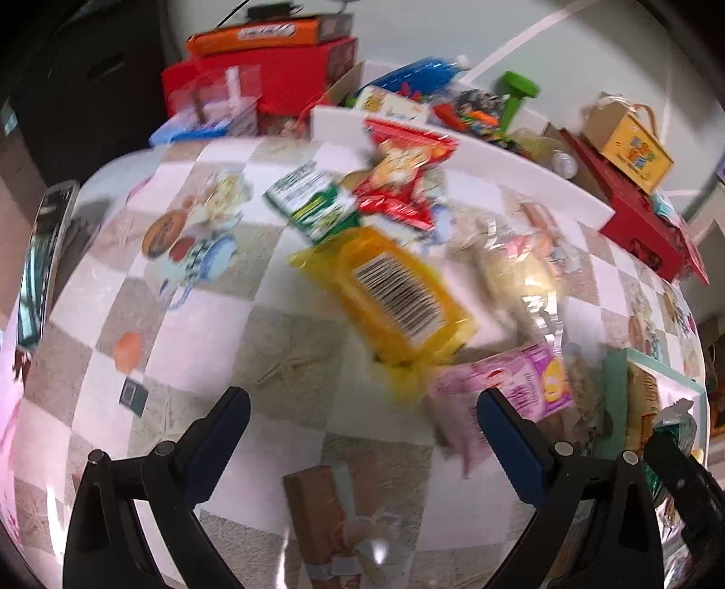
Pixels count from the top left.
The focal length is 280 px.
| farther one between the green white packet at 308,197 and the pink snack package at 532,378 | The green white packet |
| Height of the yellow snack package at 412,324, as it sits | 48 millimeters |
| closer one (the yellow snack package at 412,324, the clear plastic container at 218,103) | The yellow snack package |
